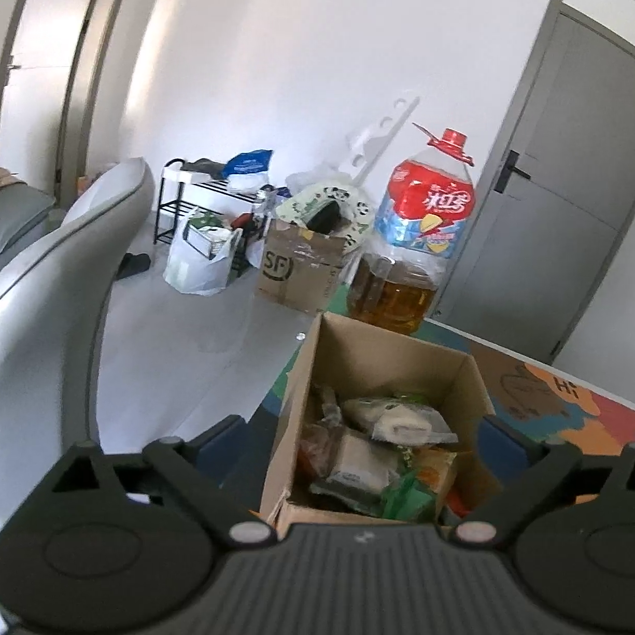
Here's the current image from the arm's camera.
(1) Where should a robot be, right or left of the white plastic bag at (x=190, y=272), to push it away from the side edge of the picture it's nearest?
Solution: left
(2) After the wrist spins the camera 180 degrees about its viewing axis, where does the white plastic bag at (x=190, y=272) appear, right or left?
Solution: right
